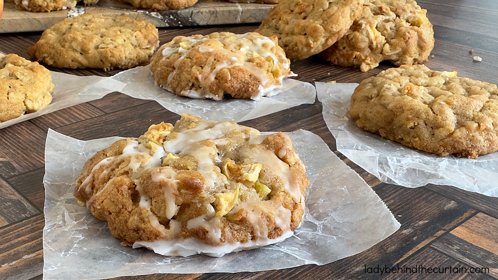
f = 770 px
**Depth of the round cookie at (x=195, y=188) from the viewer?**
29.2 cm

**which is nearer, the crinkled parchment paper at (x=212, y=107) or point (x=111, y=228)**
point (x=111, y=228)

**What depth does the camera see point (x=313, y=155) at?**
35.8 cm

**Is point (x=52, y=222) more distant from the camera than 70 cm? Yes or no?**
no

